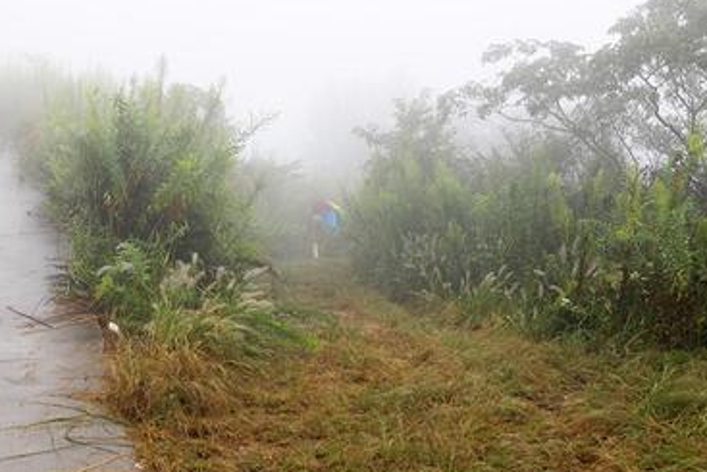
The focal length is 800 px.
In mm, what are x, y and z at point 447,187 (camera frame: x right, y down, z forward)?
(830, -421, 7304)

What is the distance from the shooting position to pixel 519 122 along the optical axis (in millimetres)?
11036

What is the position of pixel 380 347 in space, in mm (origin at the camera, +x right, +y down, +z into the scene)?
(140, 594, 4252)

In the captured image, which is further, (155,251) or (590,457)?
(155,251)

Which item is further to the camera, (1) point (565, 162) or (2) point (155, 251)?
(1) point (565, 162)

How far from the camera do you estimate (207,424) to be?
2.96m

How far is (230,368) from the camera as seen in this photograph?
3496mm

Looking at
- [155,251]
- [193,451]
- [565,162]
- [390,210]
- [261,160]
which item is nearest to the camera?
[193,451]

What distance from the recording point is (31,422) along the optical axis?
293 centimetres

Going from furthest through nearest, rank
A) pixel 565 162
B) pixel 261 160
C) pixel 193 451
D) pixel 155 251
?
1. pixel 261 160
2. pixel 565 162
3. pixel 155 251
4. pixel 193 451

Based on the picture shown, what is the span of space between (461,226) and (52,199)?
3.45m

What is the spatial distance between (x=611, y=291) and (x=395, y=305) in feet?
7.37

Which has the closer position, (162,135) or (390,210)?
(162,135)

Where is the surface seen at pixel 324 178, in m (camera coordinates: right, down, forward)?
(-0.59, -1.14, 16.11)

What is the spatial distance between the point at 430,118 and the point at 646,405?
26.4 feet

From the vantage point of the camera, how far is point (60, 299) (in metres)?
4.57

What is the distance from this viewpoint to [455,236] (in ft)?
21.2

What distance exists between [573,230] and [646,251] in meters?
1.37

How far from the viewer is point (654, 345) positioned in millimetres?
3967

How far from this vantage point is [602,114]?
939 cm

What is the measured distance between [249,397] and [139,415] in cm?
47

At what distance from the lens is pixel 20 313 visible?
4.32 metres

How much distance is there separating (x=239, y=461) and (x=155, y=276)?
2.00 m
